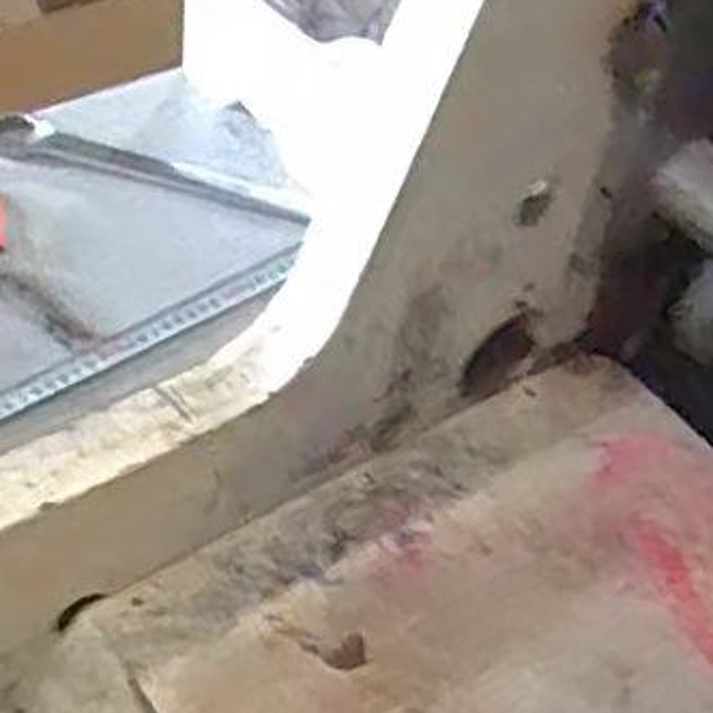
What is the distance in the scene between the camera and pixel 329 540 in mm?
835

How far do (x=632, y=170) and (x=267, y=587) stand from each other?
0.372 m

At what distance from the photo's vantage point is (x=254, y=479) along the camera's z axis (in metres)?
0.814

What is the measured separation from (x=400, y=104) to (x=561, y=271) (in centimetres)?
16.7

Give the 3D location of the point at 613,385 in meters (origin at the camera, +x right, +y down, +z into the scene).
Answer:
(0.201, 0.022, 0.959)

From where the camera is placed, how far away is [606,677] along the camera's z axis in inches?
31.56

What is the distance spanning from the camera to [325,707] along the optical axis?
29.71 inches

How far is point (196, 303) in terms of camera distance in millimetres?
804

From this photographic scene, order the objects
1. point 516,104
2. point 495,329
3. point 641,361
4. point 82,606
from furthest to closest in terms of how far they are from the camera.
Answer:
point 641,361
point 495,329
point 82,606
point 516,104

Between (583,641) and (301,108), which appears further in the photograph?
(301,108)

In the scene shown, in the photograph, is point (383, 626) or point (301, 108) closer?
point (383, 626)

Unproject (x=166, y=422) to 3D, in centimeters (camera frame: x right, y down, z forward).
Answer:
(-11.7, 4.0, 73.5)

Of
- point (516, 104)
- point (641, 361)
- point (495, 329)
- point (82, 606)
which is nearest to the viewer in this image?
point (516, 104)

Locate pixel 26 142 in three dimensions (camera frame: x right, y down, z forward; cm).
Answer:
(-25.3, -16.4, 90.0)

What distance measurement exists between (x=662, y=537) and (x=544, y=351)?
0.175 m

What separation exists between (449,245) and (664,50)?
17.6 cm

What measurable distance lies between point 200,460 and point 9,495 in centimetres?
12.3

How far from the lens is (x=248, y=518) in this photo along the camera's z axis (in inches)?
32.77

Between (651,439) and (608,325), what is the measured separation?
97mm

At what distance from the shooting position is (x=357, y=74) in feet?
2.884

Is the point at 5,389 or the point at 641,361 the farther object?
the point at 641,361

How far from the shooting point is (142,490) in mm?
731

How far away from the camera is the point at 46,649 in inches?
30.25
